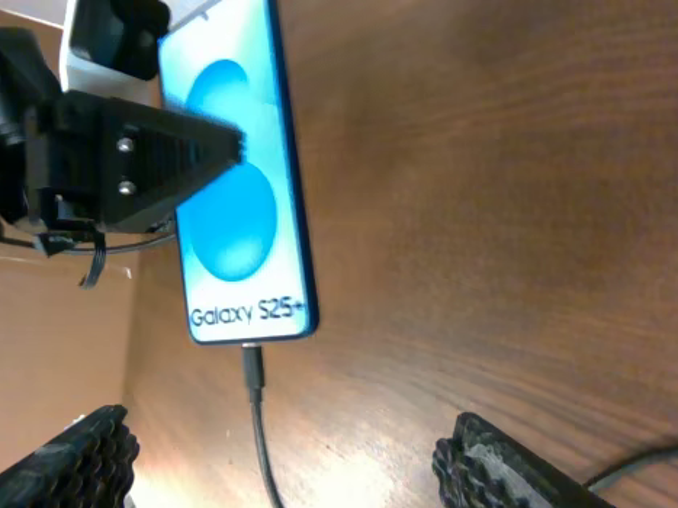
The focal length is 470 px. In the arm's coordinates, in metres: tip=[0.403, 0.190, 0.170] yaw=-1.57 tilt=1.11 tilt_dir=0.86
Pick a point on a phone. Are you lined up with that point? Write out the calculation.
Phone: at (243, 234)
Going straight down, the gripper lands at: (662, 394)
Gap right in the image ≈ -0.099 m
Gap up in the image ≈ 0.067 m
Image right, in the arm's axes = (cos(yaw), sin(yaw)) = (cos(-1.57), sin(-1.57)) = (0.001, -1.000)
Image up, in the arm's axes = (-sin(yaw), cos(yaw)) = (1.000, 0.001)
Move = gap right × image right + gap up × image up = -0.099 × (0.001, -1.000) + 0.067 × (1.000, 0.001) = (0.067, 0.099) m
Goal = tip + move = (0.403, 0.190) + (0.067, 0.099) = (0.470, 0.289) m
Distance to move = √(0.067² + 0.099²) = 0.120 m
Lined up (within 0.02 m)? 0.120 ≥ 0.02, so no
